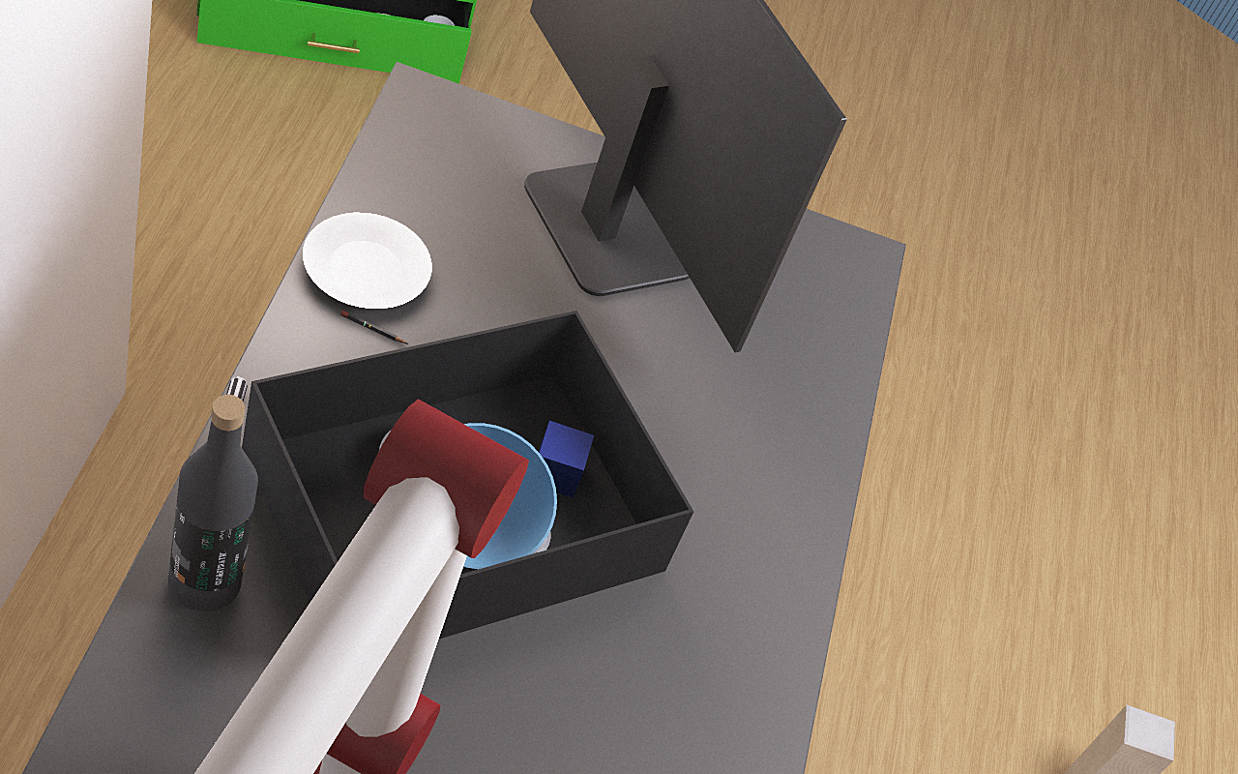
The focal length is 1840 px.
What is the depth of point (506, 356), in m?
2.16
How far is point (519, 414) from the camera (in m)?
2.19
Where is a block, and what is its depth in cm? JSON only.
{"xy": [566, 456], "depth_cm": 210.2}
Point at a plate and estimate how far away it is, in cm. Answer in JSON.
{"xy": [367, 260], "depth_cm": 228.7}
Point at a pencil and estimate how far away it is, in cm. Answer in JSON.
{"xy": [371, 326], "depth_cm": 221.9}
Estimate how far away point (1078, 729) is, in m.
3.29
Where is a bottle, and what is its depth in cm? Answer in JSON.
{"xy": [214, 515], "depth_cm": 179.4}
